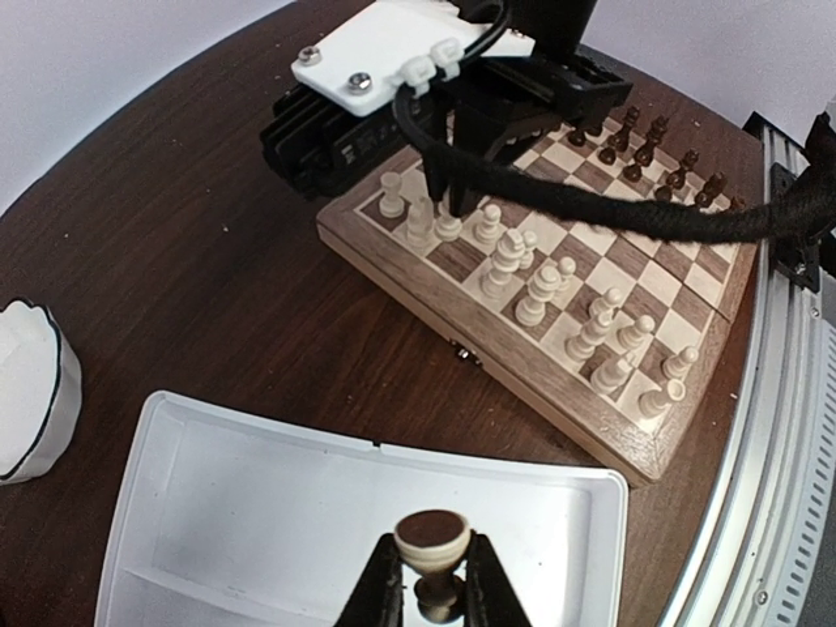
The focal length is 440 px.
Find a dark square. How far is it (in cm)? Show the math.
Position in the image: (457, 257)
Endpoints: (439, 245), (474, 270)
Size in the image = √((474 - 439)² + (270 - 245)²) = 43 px
Real size ≈ 2.9 cm
Distance = focal length × real size / size in the image = 440 × 2.9 / 43 = 29.7 cm
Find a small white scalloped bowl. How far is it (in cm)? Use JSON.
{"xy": [56, 408], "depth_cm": 20.7}
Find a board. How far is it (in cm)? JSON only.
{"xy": [686, 286], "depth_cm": 29.1}
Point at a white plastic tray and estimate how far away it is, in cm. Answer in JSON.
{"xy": [251, 519], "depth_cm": 22.5}
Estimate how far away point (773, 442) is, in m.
0.264
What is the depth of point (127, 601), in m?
0.175
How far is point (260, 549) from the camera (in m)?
0.217
